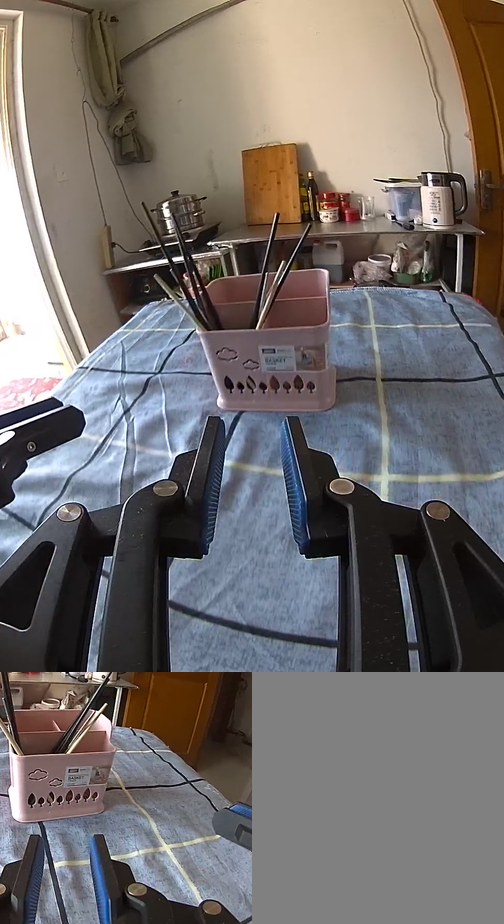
i need the depth for the metal shelf rack at 32,681 43.7 inches
Does the camera see pixel 27,863 from a shorter distance than pixel 180,714? Answer yes or no. Yes
how far away is pixel 239,754 from the camera in this shot 123.5 inches
camera to pixel 213,726 distance pls 120.9 inches
